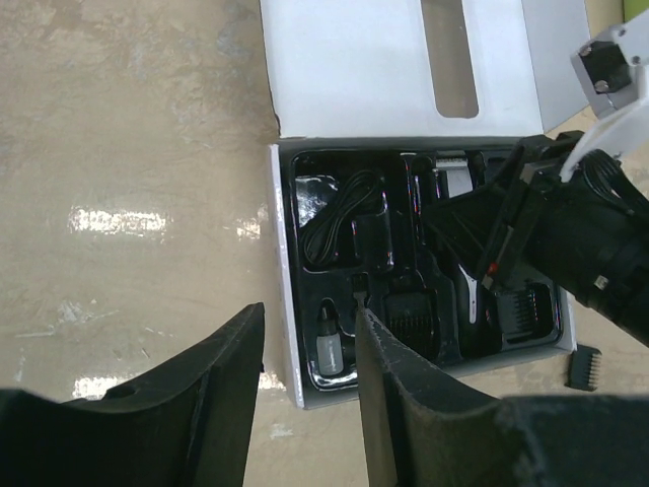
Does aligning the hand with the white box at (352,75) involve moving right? Yes
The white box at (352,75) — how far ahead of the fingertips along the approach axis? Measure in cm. 24.6 cm
